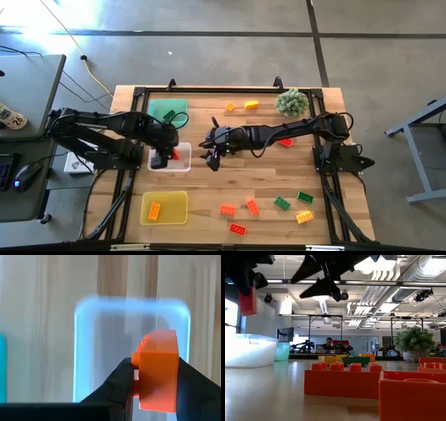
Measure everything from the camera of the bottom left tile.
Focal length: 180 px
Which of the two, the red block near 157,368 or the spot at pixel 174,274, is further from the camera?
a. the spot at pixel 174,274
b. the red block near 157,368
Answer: a
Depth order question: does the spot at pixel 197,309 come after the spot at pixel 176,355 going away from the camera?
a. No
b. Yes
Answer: b
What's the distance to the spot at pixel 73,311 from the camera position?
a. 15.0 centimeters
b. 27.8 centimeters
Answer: b
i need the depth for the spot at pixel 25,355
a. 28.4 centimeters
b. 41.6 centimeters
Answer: a
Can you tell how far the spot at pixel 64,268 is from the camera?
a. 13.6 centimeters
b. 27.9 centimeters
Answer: b
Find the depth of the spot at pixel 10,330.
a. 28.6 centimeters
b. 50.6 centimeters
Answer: a
